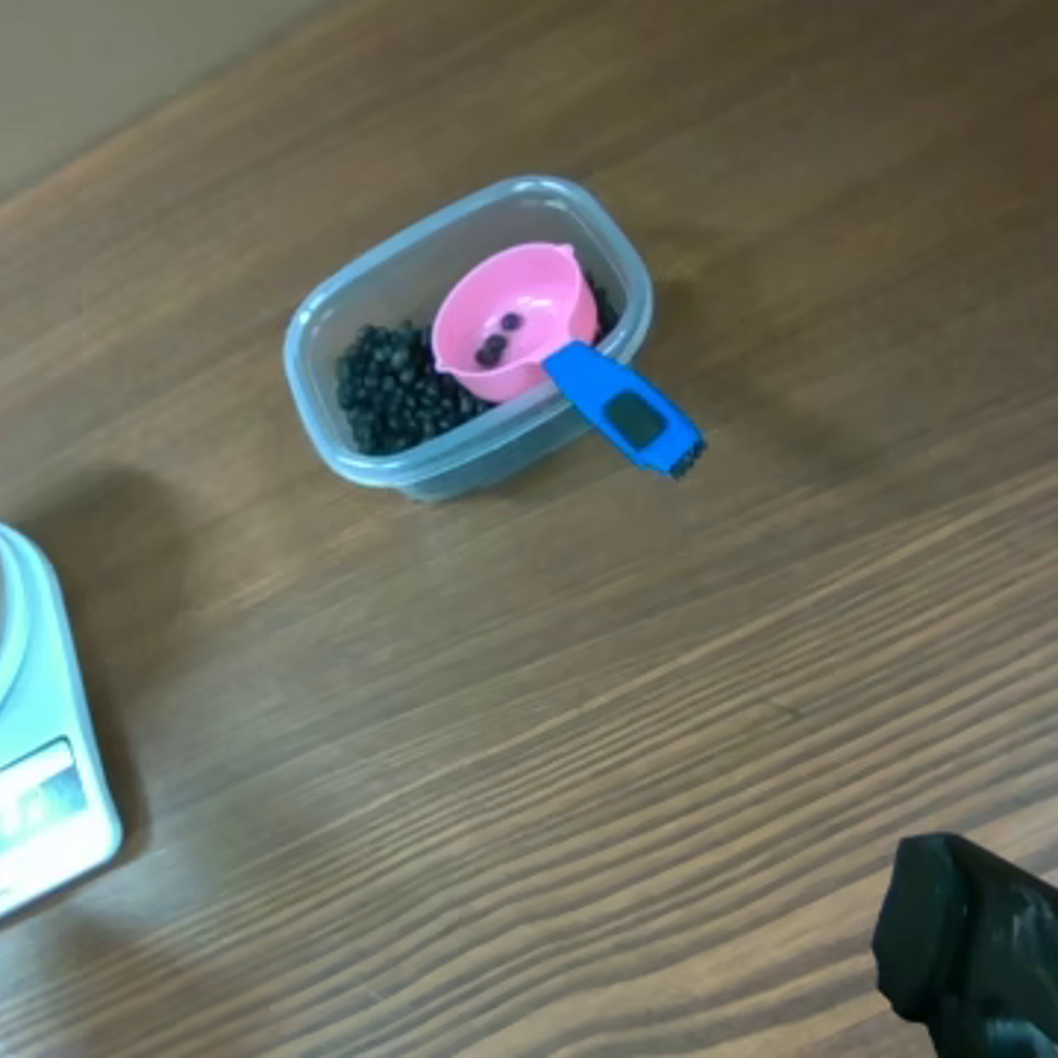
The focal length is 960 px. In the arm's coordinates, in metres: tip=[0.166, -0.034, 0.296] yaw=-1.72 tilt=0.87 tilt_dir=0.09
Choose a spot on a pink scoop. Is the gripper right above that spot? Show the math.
Pink scoop: at (527, 289)
Where the gripper would land: (670, 922)
Error right in the picture: about -0.039 m
Error up in the picture: about 0.276 m
Picture right, in the arm's axes = (cos(yaw), sin(yaw)) = (cos(-1.72), sin(-1.72)) = (-0.149, -0.989)
Picture up, in the arm's axes = (-sin(yaw), cos(yaw)) = (0.989, -0.149)
Move = error right * picture right + error up * picture up = -0.039 * (-0.149, -0.989) + 0.276 * (0.989, -0.149) = (0.279, -0.003) m
Target = tip + move = (0.166, -0.034) + (0.279, -0.003) = (0.445, -0.037) m
Distance to move = sqrt(0.279^2 + (-0.003)^2) = 0.279 m
Lined up (within 0.02 m)? 0.279 >= 0.02, so no
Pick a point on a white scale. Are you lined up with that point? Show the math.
White scale: at (10, 768)
Where the gripper would land: (670, 922)
Error right in the picture: about -0.307 m
Error up in the picture: about 0.068 m
Picture right, in the arm's axes = (cos(yaw), sin(yaw)) = (cos(-1.72), sin(-1.72)) = (-0.149, -0.989)
Picture up, in the arm's axes = (-sin(yaw), cos(yaw)) = (0.989, -0.149)
Move = error right * picture right + error up * picture up = -0.307 * (-0.149, -0.989) + 0.068 * (0.989, -0.149) = (0.113, 0.293) m
Target = tip + move = (0.166, -0.034) + (0.113, 0.293) = (0.279, 0.259) m
Distance to move = sqrt(0.113^2 + 0.293^2) = 0.314 m
Lined up (within 0.02 m)? 0.314 >= 0.02, so no
